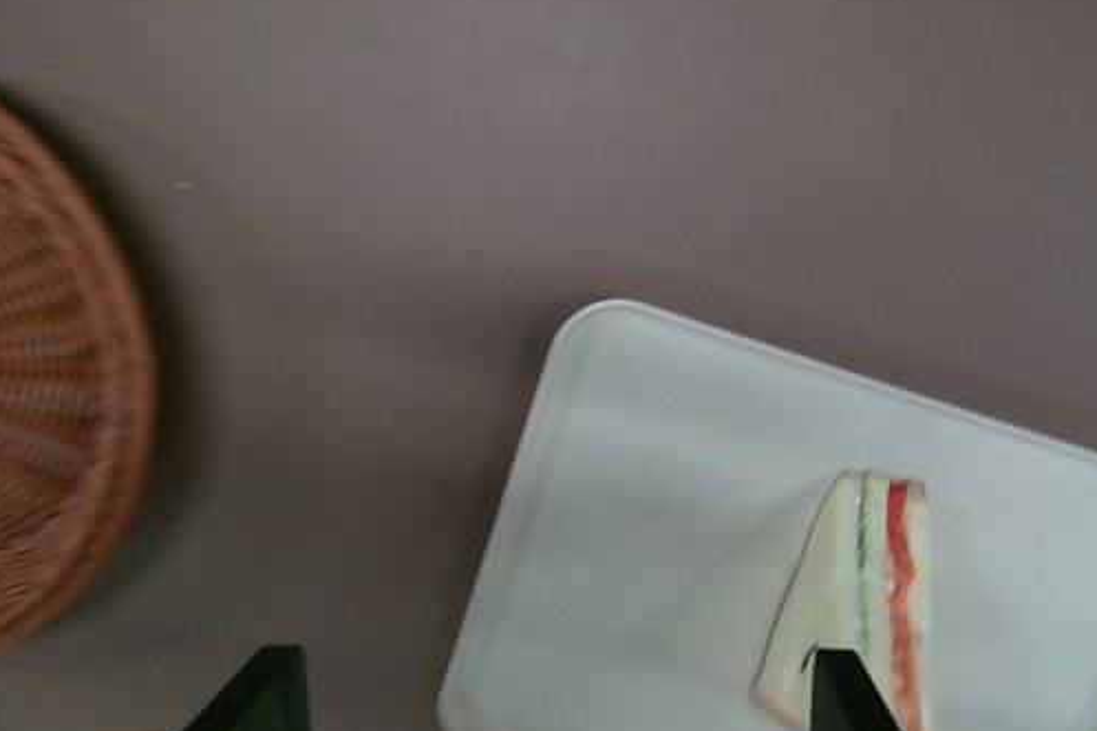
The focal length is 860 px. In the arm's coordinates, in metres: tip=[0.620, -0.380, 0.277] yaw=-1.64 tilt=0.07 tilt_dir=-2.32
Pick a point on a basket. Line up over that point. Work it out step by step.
Basket: at (7, 396)
Where the gripper would land: (574, 376)
Gap right in the image ≈ -0.271 m
Gap up in the image ≈ -0.004 m
Image right, in the arm's axes = (cos(yaw), sin(yaw)) = (cos(-1.64), sin(-1.64)) = (-0.069, -0.998)
Image up, in the arm's axes = (-sin(yaw), cos(yaw)) = (0.998, -0.069)
Move = gap right × image right + gap up × image up = -0.271 × (-0.069, -0.998) + (-0.004) × (0.998, -0.069) = (0.015, 0.271) m
Goal = tip + move = (0.620, -0.380) + (0.015, 0.271) = (0.635, -0.109) m
Distance to move = √(0.015² + 0.271²) = 0.271 m
Lined up before moving (within 0.02 m)? 0.271 ≥ 0.02, so no
